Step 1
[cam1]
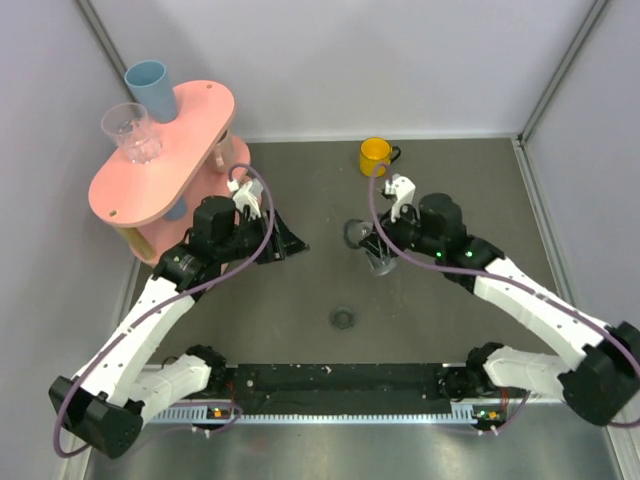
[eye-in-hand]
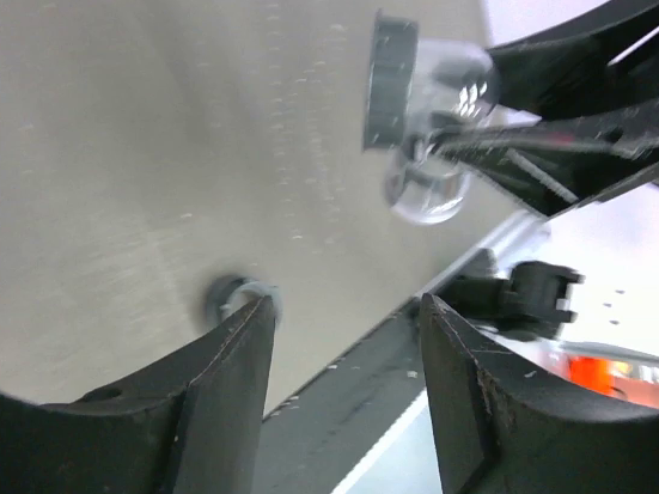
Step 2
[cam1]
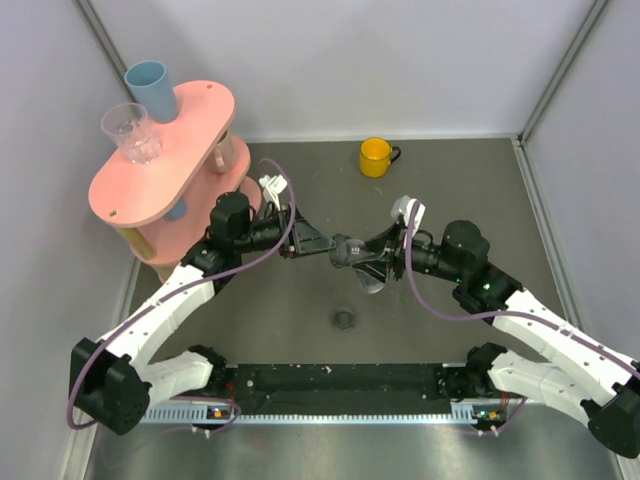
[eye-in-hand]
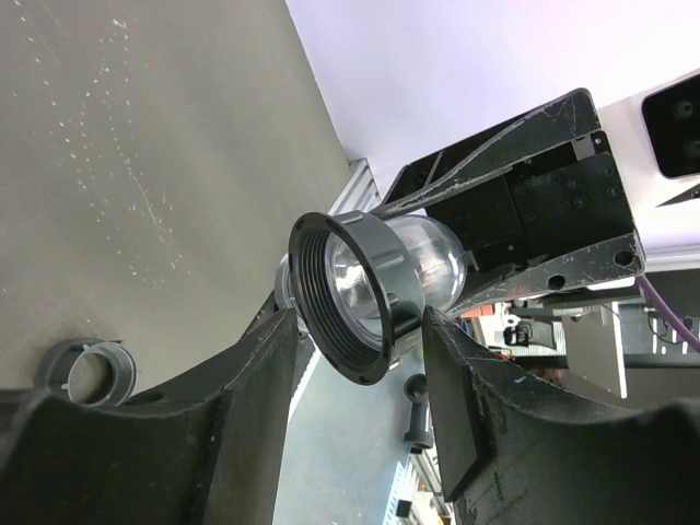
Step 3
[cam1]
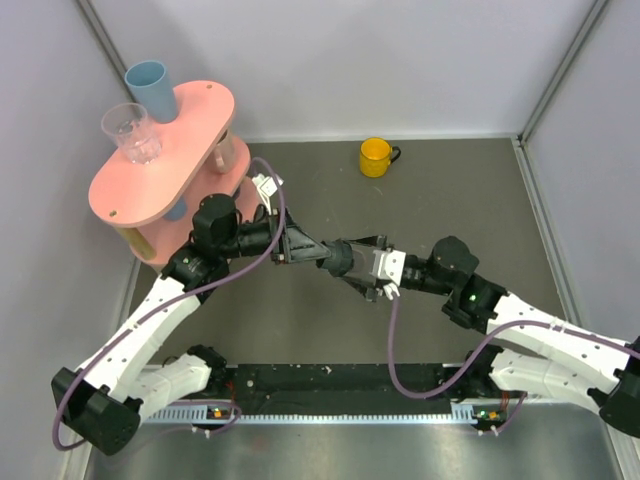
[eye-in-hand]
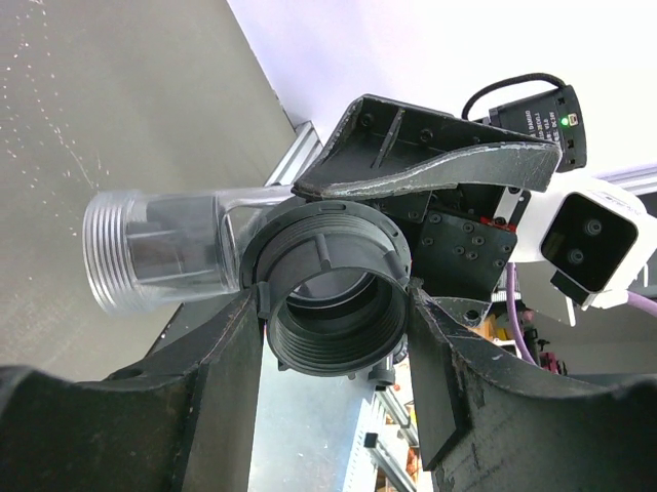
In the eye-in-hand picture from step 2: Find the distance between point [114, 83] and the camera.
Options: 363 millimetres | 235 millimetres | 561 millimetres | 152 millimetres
363 millimetres
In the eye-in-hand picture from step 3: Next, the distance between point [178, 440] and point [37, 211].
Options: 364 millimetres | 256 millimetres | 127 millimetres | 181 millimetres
364 millimetres
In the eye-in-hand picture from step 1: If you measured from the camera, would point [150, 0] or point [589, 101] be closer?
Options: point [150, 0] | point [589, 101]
point [589, 101]
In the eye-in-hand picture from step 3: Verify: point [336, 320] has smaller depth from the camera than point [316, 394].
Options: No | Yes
Yes
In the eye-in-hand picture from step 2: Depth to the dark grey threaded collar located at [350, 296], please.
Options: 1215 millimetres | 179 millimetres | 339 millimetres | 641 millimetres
179 millimetres
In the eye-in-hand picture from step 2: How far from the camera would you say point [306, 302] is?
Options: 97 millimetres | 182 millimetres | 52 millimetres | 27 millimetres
182 millimetres
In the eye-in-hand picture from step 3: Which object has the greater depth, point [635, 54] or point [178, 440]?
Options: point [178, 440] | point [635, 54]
point [635, 54]
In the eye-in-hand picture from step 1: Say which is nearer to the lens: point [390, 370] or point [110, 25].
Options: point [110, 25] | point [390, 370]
point [110, 25]
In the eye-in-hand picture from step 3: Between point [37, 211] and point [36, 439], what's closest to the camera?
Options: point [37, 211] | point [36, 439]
point [36, 439]
